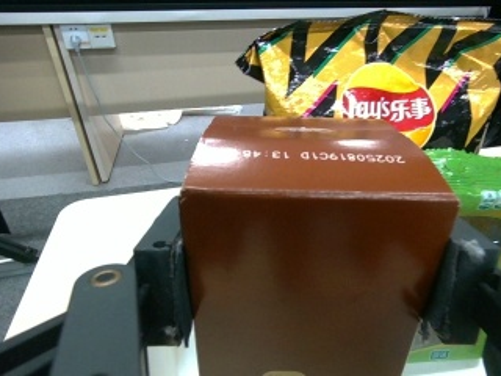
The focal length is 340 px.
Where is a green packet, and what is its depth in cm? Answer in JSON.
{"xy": [500, 195], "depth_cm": 17.3}
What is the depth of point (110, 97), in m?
1.350
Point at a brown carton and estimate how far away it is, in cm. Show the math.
Position in the image: (315, 242)
Edge pixels: (185, 245), (443, 245)
Apparent span = 443 - 185 = 258 px
True span ≈ 5.6 cm
Distance from the camera = focal length · true span / apparent span = 340 · 5.6 / 258 = 7.4 cm
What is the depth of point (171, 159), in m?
1.728
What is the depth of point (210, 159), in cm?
7.6
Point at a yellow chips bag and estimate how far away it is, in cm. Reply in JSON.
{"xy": [376, 74], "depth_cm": 18.8}
